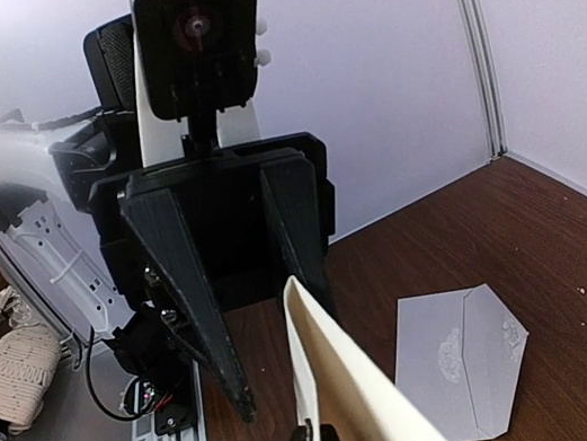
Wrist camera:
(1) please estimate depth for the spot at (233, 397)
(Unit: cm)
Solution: 9.0
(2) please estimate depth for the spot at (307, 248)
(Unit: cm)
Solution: 12.0
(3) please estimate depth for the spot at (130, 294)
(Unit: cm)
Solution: 16.2
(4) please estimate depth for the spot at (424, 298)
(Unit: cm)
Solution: 50.1
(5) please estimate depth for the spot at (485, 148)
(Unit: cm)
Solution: 77.4
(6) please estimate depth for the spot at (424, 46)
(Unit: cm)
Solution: 64.0
